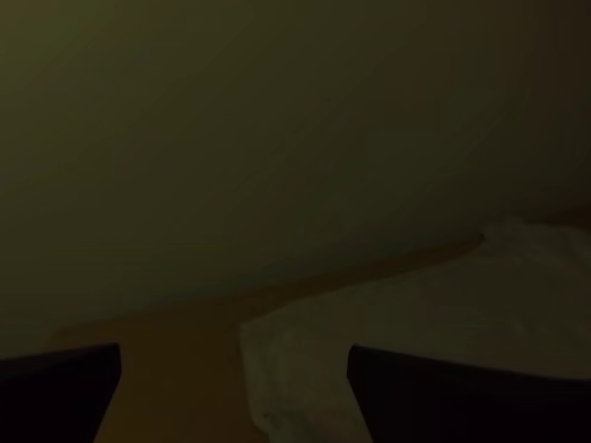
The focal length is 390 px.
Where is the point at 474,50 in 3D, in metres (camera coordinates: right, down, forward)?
(0.331, -0.310, 0.605)

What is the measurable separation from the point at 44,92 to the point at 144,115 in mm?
158

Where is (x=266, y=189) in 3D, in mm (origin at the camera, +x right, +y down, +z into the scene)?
(-42, -47, 569)

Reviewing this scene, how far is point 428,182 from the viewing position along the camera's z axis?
635 mm

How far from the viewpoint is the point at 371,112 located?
58.2 cm

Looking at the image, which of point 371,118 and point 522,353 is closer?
point 522,353

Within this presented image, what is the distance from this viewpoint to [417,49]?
57.8cm

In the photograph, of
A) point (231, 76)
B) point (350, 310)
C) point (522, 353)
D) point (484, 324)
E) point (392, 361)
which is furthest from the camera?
point (231, 76)

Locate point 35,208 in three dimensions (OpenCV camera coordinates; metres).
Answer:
(-0.379, -0.026, 0.485)

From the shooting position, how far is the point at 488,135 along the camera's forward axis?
64.7cm

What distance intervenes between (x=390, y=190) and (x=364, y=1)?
307 millimetres

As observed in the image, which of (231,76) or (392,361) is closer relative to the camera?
(392,361)

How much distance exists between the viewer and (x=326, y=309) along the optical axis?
0.45m

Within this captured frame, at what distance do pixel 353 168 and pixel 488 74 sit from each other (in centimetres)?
33.6

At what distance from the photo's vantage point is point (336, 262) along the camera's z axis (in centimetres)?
62.3

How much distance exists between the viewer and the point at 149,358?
1.270 ft

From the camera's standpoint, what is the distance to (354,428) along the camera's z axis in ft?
0.82

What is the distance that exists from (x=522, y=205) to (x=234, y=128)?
58.2cm

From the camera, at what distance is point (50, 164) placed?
0.48 metres

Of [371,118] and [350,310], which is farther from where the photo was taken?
[371,118]

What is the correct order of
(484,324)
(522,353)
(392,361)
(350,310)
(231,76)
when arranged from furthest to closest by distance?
(231,76) > (350,310) > (484,324) > (522,353) > (392,361)

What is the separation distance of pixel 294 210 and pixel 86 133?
325mm

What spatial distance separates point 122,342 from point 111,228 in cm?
17.7
